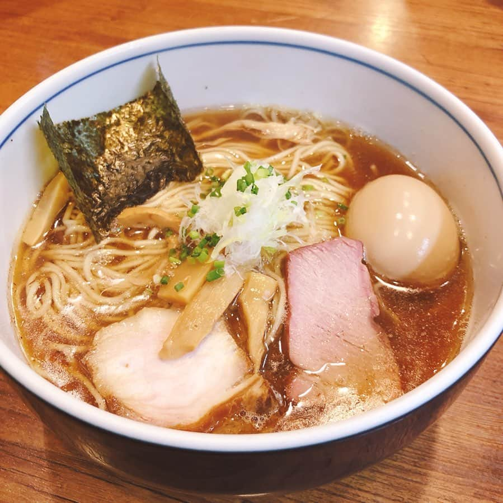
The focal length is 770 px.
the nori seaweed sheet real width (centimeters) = 5.7
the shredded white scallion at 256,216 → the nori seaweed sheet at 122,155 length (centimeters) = 7.2
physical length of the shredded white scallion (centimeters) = 6.2
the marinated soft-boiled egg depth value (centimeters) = 32.1
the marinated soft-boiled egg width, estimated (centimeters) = 4.1
